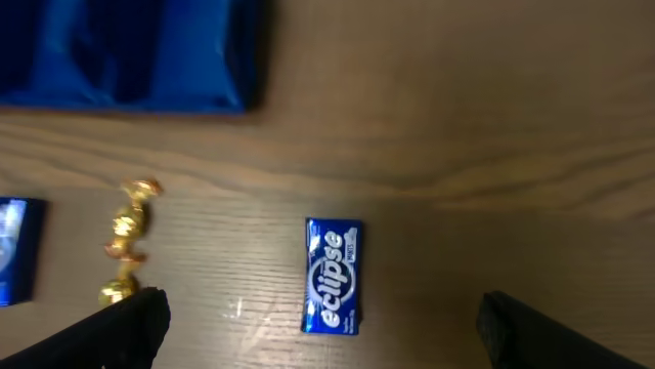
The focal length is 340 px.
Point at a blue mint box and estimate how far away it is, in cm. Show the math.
Position in the image: (331, 318)
Edges: (329, 334), (335, 219)
Size in the image = sqrt((335 - 329)^2 + (334 - 219)^2) = 115 px
True size ≈ 7.5 cm
Depth = focal length * true size / size in the image = 340 * 7.5 / 115 = 22.2 cm
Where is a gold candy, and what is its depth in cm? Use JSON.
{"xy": [130, 219], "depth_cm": 24.5}
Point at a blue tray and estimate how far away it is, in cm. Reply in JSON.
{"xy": [150, 55], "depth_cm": 26.5}
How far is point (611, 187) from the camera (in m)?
0.251
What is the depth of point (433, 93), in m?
0.267
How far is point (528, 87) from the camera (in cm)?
26.5
